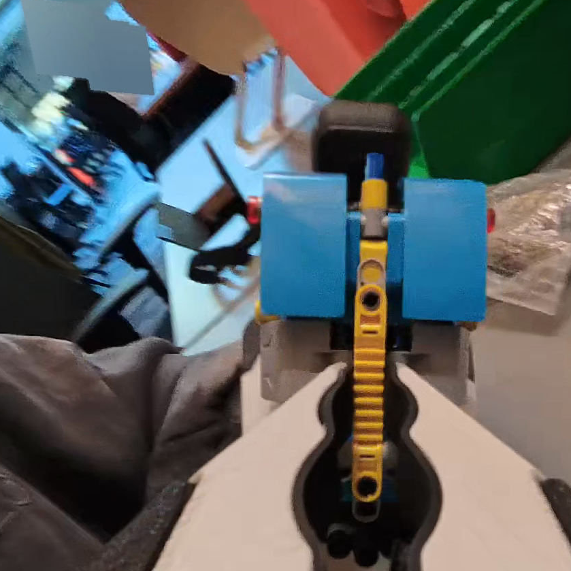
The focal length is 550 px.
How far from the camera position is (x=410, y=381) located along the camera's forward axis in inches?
4.70

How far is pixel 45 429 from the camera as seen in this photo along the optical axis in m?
0.391

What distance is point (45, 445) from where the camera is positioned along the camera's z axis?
15.20 inches

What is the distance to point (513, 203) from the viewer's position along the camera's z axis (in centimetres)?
36.6

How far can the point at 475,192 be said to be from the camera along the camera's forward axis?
16.2cm

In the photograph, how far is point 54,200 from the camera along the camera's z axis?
5206 millimetres
